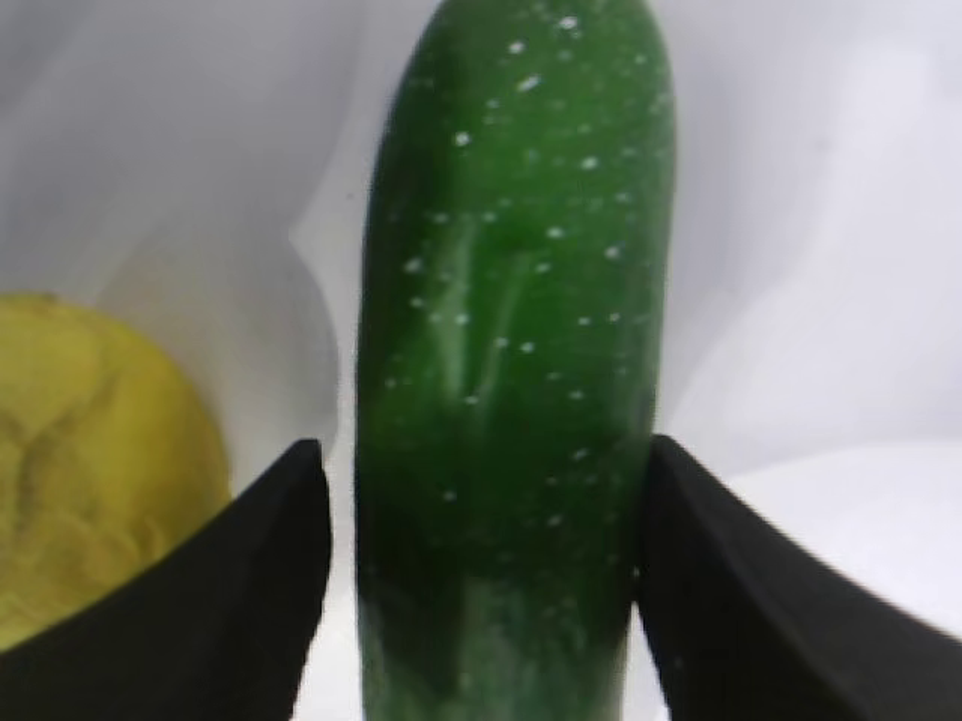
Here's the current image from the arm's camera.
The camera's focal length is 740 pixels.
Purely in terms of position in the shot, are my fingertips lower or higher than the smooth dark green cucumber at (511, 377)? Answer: In the shot, the fingertips appear lower than the smooth dark green cucumber at (511, 377).
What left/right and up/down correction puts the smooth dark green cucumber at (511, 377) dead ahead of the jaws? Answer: You'd go 0.4 centimetres right and 3.0 centimetres up.
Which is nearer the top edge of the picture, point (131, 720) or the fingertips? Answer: The fingertips are nearer the top of the picture than point (131, 720).
